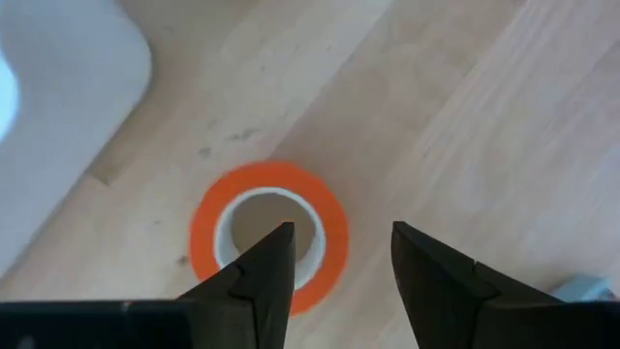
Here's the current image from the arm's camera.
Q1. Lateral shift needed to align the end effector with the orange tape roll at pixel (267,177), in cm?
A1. Left by 2.7 cm.

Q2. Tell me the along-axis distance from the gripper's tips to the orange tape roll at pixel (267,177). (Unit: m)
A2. 0.017 m.

